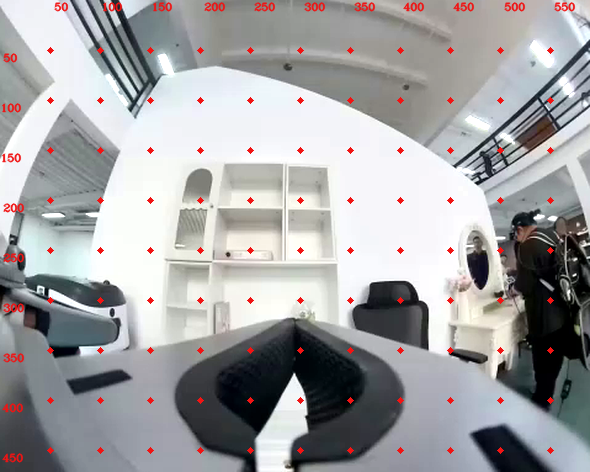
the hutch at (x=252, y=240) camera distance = 4.2ft
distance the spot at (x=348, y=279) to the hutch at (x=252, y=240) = 2.4ft
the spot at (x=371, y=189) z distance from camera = 4.8ft
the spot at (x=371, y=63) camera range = 11.1ft
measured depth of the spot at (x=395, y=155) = 5.3ft
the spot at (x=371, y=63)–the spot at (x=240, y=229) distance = 17.2ft
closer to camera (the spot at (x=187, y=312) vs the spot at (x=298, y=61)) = the spot at (x=187, y=312)
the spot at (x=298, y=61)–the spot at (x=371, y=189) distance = 13.8ft
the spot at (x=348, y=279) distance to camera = 4.1ft
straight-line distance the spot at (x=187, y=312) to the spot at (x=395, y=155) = 7.3ft
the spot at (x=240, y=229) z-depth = 4.2ft
